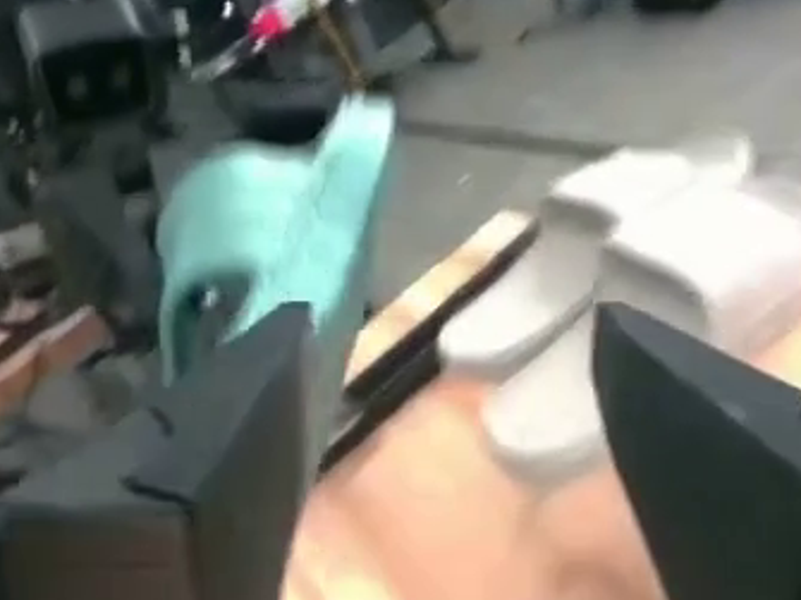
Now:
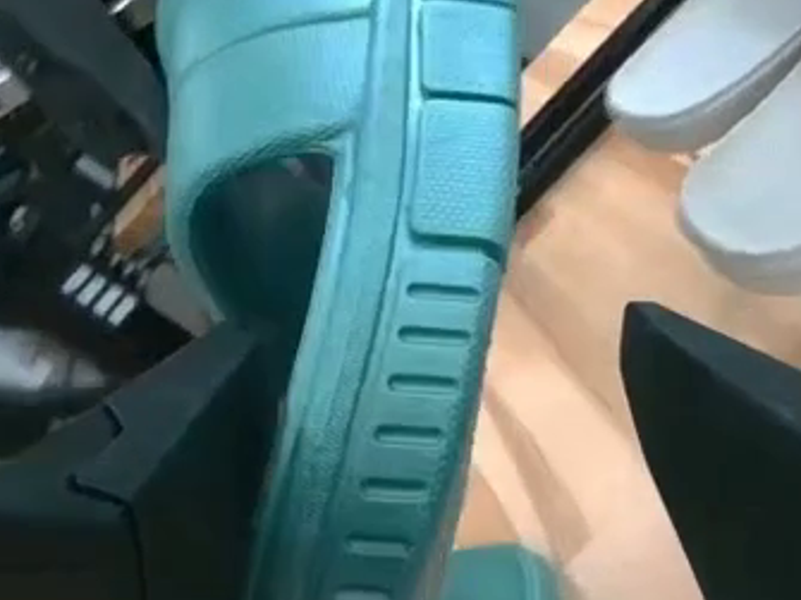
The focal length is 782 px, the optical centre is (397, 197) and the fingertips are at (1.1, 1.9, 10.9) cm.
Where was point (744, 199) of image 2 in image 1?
[524, 419]
